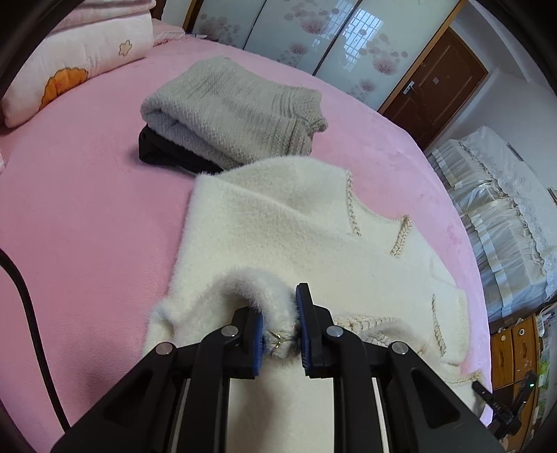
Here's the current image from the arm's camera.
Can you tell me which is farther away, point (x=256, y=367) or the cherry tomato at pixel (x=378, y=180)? Not found.
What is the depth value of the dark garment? 226 millimetres.
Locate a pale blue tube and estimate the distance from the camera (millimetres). Not found.
